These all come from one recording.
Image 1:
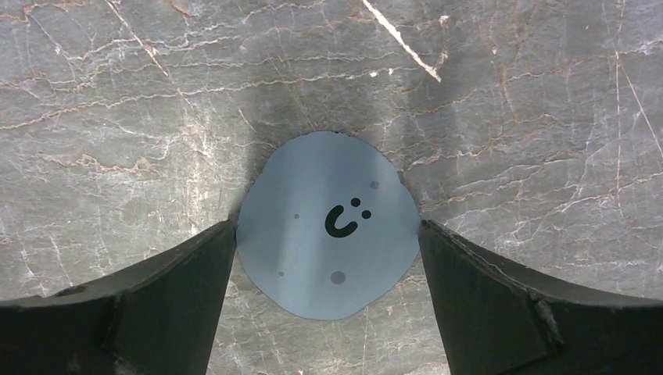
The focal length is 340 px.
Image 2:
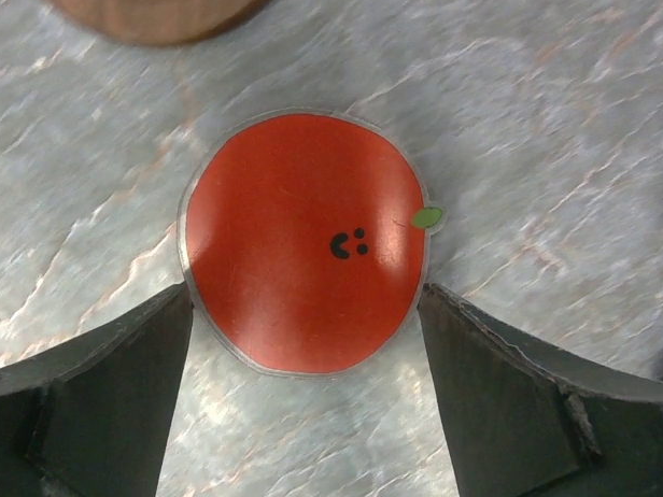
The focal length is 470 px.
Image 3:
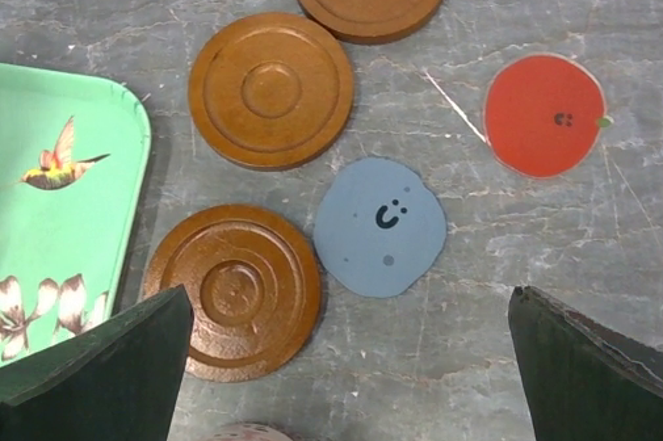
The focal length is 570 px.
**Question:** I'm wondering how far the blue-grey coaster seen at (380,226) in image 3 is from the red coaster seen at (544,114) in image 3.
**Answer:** approx. 133mm

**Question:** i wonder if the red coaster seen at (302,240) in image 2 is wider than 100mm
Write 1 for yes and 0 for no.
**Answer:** 0

